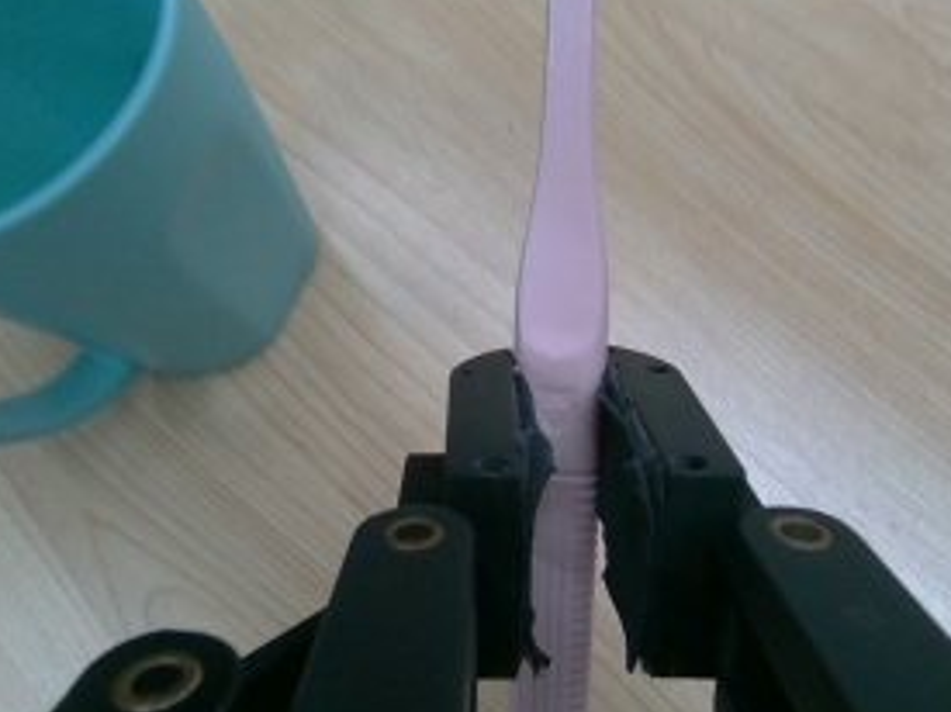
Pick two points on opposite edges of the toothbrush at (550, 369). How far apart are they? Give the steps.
True size ~ 1.0 cm
Endpoints: (519, 369), (602, 370)
Apparent size = sqrt((602 - 519)**2 + (370 - 369)**2) = 83 px
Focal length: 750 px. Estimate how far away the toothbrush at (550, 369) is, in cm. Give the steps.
Depth = focal length * true size / apparent size = 750 * 1.0 / 83 = 9.0 cm
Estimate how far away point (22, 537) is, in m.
0.217
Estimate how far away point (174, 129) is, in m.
0.142
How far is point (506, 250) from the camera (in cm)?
22.5
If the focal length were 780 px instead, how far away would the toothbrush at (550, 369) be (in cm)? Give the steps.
Depth = focal length * true size / apparent size = 780 * 1.0 / 83 = 9.4 cm
